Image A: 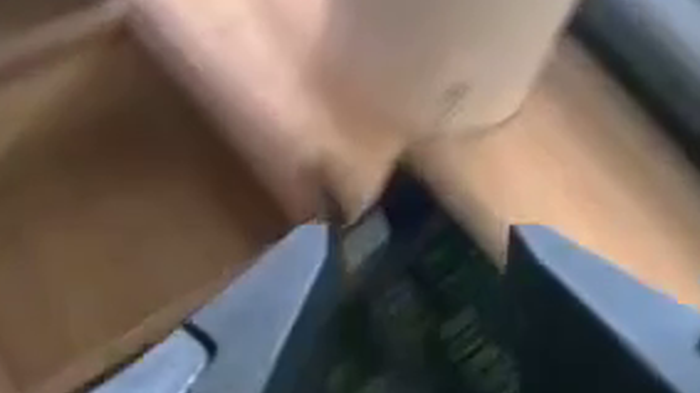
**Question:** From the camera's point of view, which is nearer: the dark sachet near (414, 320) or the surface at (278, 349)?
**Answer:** Looks like the surface at (278, 349).

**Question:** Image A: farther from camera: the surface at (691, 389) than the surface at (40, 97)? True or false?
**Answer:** False

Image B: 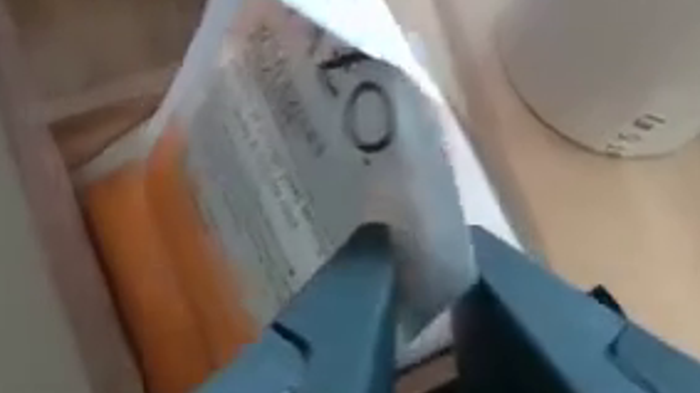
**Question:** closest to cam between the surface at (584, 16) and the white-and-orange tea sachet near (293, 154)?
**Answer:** The white-and-orange tea sachet near (293, 154) is closest.

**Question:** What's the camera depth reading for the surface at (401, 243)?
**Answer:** Maybe 3.8 inches.

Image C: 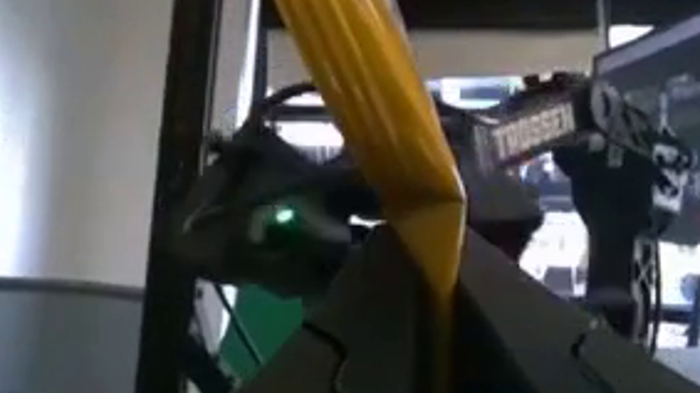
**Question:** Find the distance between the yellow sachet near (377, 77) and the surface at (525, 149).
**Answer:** They're about 17.7 inches apart.

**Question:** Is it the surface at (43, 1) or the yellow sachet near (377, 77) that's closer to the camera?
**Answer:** The yellow sachet near (377, 77), by the look of it.

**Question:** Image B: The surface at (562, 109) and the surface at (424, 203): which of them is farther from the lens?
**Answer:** I think the surface at (562, 109).

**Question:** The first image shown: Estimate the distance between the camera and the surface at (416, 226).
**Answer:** About 8.6 inches.

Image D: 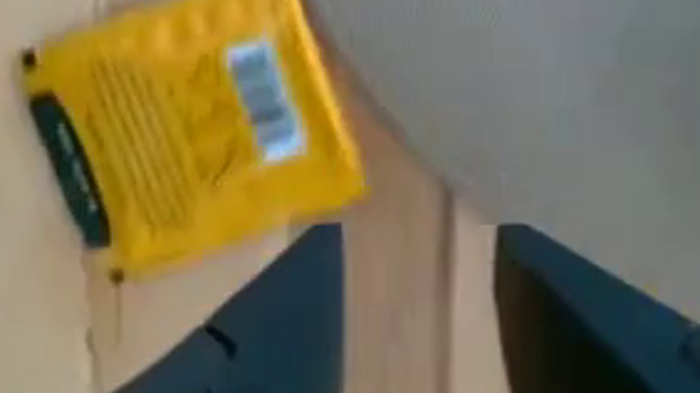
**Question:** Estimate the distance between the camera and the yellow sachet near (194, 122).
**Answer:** Somewhere near 8.0 inches.

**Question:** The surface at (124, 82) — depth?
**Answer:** It's 8.0 inches away.

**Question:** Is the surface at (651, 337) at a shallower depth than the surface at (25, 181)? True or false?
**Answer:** True

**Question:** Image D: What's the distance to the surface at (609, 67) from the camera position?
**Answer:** Approximately 8.3 inches.

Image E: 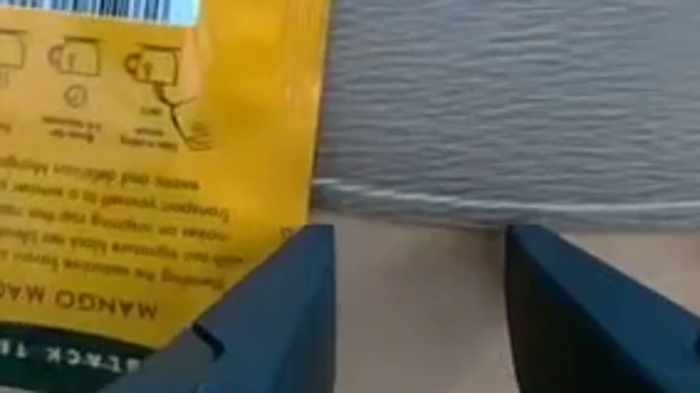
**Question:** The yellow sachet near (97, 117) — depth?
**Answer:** Close to 4.1 inches.

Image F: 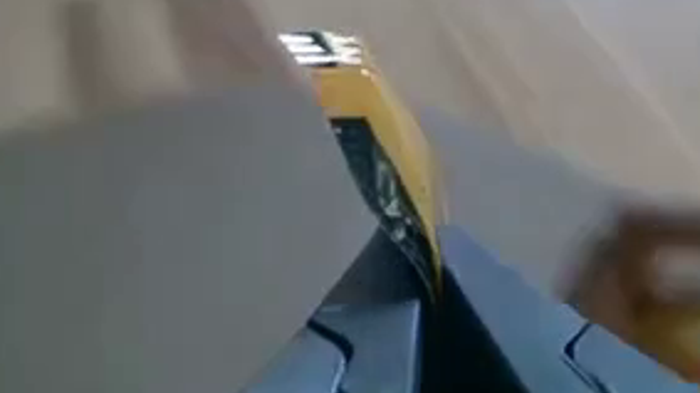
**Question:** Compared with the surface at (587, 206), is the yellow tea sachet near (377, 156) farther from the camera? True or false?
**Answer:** False

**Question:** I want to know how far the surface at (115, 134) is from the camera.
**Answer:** The surface at (115, 134) sits about 12.0 inches away.

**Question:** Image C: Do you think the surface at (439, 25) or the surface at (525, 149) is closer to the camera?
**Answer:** I'd say the surface at (525, 149).

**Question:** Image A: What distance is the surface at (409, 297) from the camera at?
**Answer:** About 8.1 inches.

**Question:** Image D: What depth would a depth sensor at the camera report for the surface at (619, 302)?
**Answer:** That's 3.2 inches.

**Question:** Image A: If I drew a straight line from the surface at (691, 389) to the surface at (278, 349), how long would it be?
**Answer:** Just about 1.3 inches.

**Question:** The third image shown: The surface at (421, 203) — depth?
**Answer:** 3.7 inches or so.

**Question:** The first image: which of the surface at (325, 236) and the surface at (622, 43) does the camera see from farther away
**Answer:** The surface at (622, 43), I'd say.

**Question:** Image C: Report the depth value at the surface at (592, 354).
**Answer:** About 2.7 inches from the camera.

